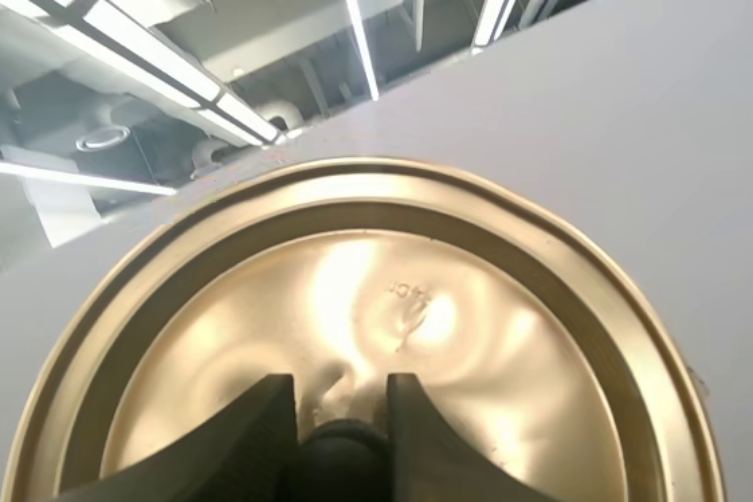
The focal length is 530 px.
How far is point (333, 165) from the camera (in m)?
0.141
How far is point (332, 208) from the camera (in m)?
0.140
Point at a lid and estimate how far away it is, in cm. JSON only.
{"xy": [341, 274], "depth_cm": 14.1}
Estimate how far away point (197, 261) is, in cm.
14.0
